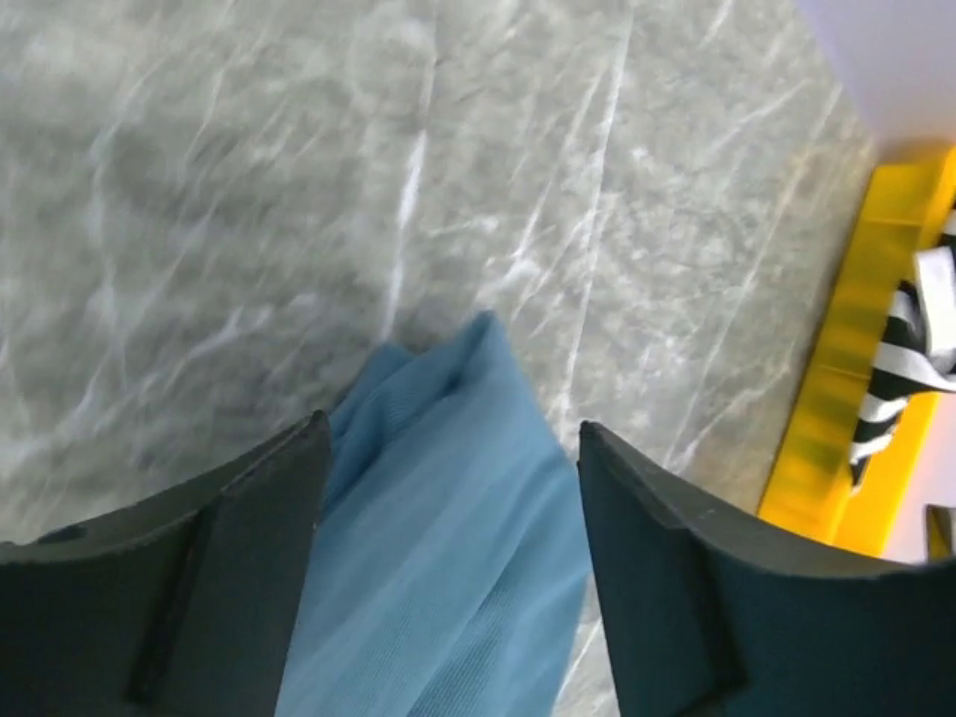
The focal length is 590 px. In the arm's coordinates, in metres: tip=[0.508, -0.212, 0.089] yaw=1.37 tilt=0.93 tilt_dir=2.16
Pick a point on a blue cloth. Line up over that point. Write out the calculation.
Blue cloth: pixel (450, 563)
Where the gripper would land: (323, 373)
Offset right in the image ~ 0.034 m
Offset up in the image ~ -0.077 m
Image right, in the arm's axes = (cos(yaw), sin(yaw)) = (cos(1.37), sin(1.37)) = (0.199, 0.980)
Image up, in the arm's axes = (-sin(yaw), cos(yaw)) = (-0.980, 0.199)
Move = offset right * image right + offset up * image up = 0.034 * (0.199, 0.980) + (-0.077) * (-0.980, 0.199) = (0.082, 0.018) m
Goal = tip + move = (0.508, -0.212) + (0.082, 0.018) = (0.590, -0.194) m
Distance to move = sqrt(0.082**2 + 0.018**2) = 0.084 m
Lined up to begin with (within 0.02 m)? 0.084 >= 0.02, so no
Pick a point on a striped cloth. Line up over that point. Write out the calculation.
Striped cloth: pixel (914, 362)
Where the gripper would land: (323, 373)
Offset right in the image ~ 0.390 m
Offset up in the image ~ -0.048 m
Image right, in the arm's axes = (cos(yaw), sin(yaw)) = (cos(1.37), sin(1.37)) = (0.199, 0.980)
Image up, in the arm's axes = (-sin(yaw), cos(yaw)) = (-0.980, 0.199)
Move = offset right * image right + offset up * image up = 0.390 * (0.199, 0.980) + (-0.048) * (-0.980, 0.199) = (0.125, 0.373) m
Goal = tip + move = (0.508, -0.212) + (0.125, 0.373) = (0.633, 0.161) m
Distance to move = sqrt(0.125**2 + 0.373**2) = 0.393 m
Lined up to begin with (within 0.02 m)? 0.393 >= 0.02, so no
